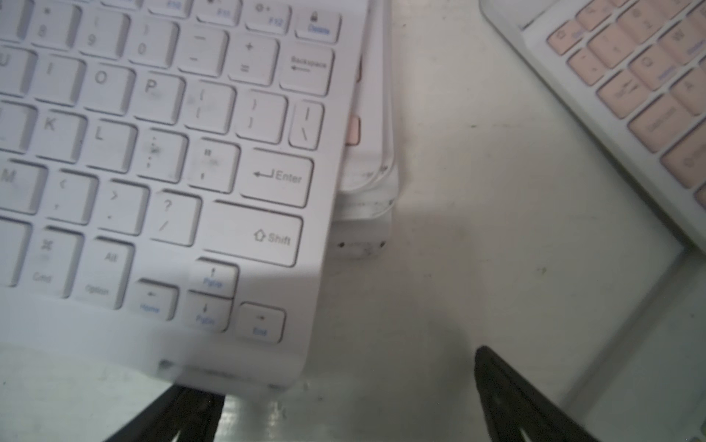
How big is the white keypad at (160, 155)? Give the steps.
Real span ≈ 1.8 cm
Endpoints: (135, 151), (183, 159)
Apparent span = √((183 − 135)² + (159 − 151)²) = 49 px
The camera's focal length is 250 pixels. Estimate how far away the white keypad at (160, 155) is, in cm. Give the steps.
Distance from the camera = focal length × real span / apparent span = 250 × 1.8 / 49 = 9.2 cm
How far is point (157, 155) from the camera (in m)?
0.09
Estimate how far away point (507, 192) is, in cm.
10.9
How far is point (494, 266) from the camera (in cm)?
10.7
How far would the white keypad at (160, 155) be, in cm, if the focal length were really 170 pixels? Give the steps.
Distance from the camera = focal length × real span / apparent span = 170 × 1.8 / 49 = 6.2 cm
